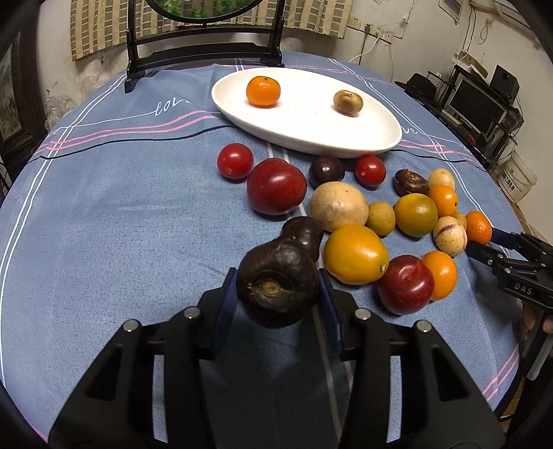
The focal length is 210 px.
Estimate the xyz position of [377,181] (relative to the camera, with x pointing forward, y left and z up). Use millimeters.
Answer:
(183, -96, 35)

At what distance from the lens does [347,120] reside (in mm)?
267

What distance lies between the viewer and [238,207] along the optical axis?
0.158 meters

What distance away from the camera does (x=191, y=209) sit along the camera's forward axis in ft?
0.495

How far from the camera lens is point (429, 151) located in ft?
0.897

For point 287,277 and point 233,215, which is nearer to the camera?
point 287,277

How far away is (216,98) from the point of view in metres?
0.203

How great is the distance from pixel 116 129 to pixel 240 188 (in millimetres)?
202

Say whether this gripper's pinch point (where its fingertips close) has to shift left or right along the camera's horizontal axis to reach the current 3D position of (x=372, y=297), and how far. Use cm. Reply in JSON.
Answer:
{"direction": "right", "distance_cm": 6.6}

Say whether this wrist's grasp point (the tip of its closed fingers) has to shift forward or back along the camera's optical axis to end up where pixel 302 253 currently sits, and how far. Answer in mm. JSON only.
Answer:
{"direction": "back", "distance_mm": 28}

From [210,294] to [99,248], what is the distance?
0.109m

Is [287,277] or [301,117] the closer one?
[287,277]

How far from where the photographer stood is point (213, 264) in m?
0.129

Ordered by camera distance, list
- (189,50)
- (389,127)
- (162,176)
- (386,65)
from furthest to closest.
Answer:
(386,65), (189,50), (389,127), (162,176)

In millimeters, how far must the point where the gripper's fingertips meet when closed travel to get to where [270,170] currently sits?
67

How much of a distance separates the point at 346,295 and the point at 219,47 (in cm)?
53.5

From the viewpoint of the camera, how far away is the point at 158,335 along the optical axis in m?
0.065

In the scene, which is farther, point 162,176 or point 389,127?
point 389,127

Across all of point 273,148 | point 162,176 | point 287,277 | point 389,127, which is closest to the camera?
point 287,277

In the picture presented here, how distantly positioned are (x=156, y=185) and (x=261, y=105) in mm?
171

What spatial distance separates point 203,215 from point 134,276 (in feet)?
0.220

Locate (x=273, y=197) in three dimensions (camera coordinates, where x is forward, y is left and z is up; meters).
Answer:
(0.136, 0.002, 0.014)

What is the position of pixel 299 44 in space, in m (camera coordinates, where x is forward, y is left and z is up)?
(0.849, -0.121, 0.934)

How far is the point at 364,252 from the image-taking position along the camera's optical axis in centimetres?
11.2

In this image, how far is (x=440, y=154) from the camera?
276mm

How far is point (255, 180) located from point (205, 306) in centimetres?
8.6

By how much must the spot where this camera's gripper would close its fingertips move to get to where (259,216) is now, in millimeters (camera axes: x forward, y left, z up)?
(25, 12, 37)
